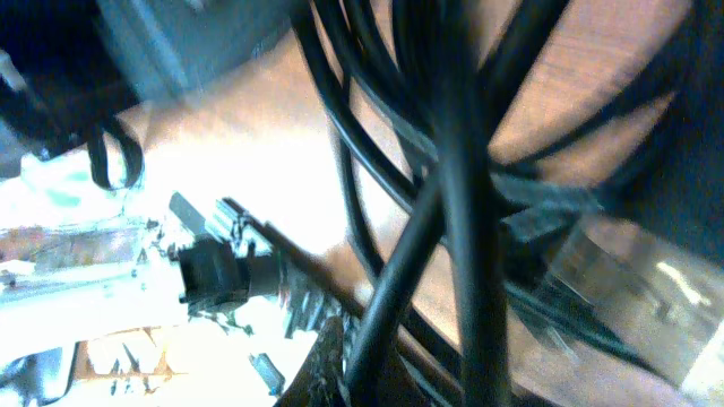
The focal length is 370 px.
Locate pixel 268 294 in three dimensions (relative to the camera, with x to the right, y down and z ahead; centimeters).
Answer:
(-12.1, 12.3, 49.2)

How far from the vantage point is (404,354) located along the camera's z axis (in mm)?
426

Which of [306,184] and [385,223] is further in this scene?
[306,184]

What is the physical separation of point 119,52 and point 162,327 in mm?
388

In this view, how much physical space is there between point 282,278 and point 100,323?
0.21 meters

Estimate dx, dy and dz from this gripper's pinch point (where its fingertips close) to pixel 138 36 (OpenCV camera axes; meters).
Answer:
(-0.042, -0.067, -0.025)

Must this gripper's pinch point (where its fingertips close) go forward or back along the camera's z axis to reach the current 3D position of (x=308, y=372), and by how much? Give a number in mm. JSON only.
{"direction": "back", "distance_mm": 30}

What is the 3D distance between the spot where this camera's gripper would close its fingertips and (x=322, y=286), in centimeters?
41.8

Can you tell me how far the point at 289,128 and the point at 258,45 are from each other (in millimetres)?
498

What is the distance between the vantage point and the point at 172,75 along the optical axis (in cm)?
7.3

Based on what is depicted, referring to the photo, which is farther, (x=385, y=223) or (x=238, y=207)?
(x=238, y=207)

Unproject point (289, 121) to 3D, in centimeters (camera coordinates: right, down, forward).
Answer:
(-10.6, -12.4, 56.0)

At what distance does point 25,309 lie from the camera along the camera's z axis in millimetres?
321

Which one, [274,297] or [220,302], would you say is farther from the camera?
[274,297]

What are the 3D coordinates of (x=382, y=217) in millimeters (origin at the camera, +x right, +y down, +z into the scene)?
(29, 18, 451)

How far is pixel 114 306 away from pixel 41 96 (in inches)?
14.14

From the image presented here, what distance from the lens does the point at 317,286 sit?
1.618ft

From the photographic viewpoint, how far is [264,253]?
52.7cm

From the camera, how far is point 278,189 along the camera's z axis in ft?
1.86

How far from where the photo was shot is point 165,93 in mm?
76

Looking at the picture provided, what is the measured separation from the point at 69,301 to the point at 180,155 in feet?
1.52

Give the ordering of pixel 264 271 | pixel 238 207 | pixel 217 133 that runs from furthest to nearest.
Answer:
1. pixel 217 133
2. pixel 238 207
3. pixel 264 271

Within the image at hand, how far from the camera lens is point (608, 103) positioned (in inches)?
12.47

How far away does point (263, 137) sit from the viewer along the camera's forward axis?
594 millimetres

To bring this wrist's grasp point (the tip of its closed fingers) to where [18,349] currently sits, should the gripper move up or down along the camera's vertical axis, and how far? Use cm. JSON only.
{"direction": "down", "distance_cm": 9.2}

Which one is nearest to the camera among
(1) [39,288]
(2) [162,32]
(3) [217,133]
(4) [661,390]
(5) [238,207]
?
(2) [162,32]

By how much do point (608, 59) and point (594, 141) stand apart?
73 mm
